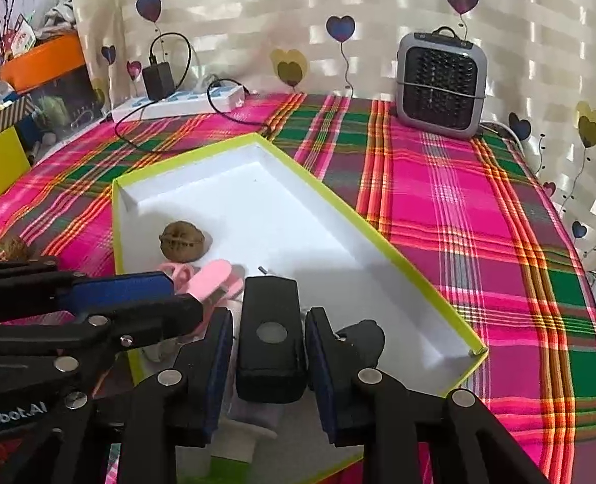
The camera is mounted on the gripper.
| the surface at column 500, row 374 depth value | 6 inches |
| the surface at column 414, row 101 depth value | 14 inches |
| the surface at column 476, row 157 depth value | 13 inches |
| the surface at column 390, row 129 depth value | 15 inches |
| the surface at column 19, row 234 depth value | 10 inches |
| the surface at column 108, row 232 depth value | 10 inches |
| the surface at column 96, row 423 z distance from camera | 2 inches |
